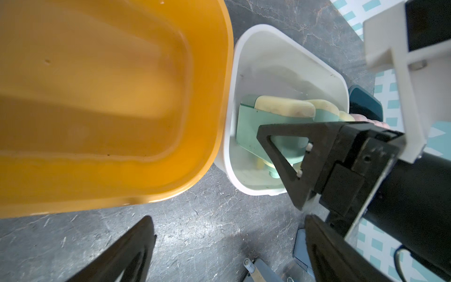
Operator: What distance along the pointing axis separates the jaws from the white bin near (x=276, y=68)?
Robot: About 0.184 meters.
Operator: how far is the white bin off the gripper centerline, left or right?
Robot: 0.071 meters to the right.
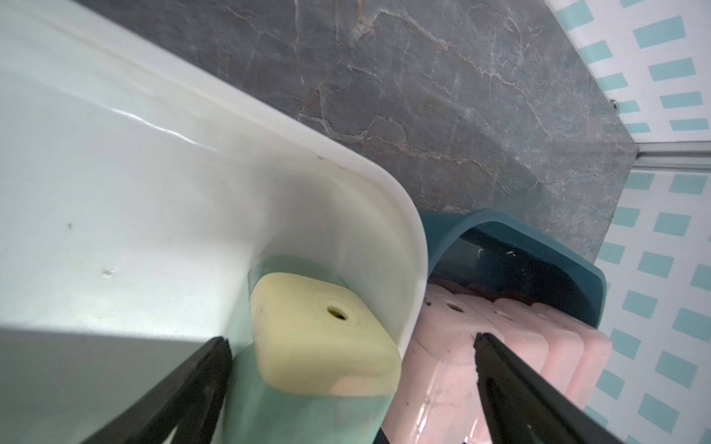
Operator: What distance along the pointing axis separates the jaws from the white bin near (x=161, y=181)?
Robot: About 0.048 meters.
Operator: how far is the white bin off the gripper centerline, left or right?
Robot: 0.090 meters to the left.
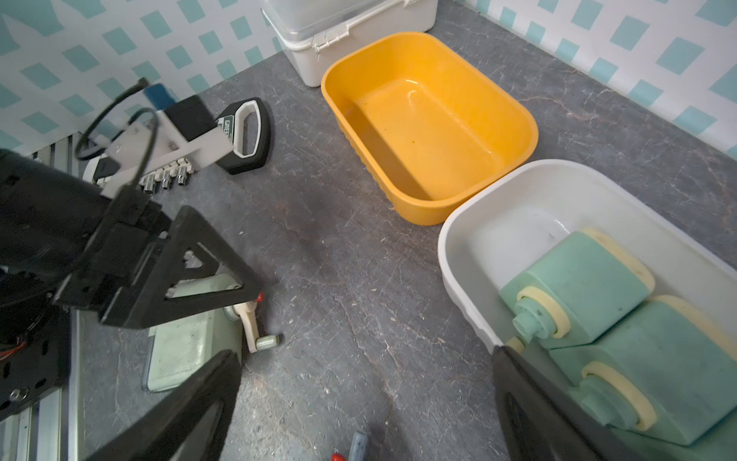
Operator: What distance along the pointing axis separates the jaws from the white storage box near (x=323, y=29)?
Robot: About 0.377 meters.
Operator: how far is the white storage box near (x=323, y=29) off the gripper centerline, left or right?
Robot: 0.059 meters to the left.
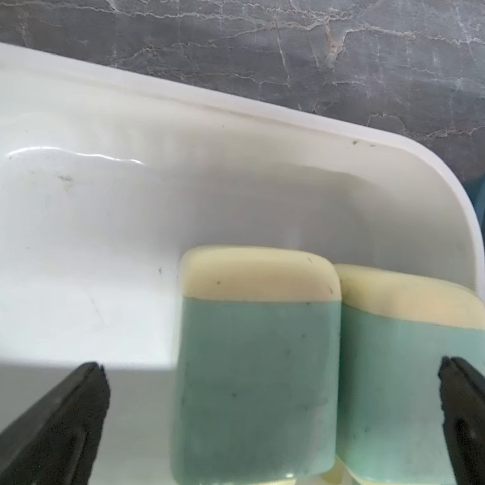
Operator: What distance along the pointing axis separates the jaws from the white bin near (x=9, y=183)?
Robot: About 0.083 meters.
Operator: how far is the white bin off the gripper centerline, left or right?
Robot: 0.125 meters to the left.
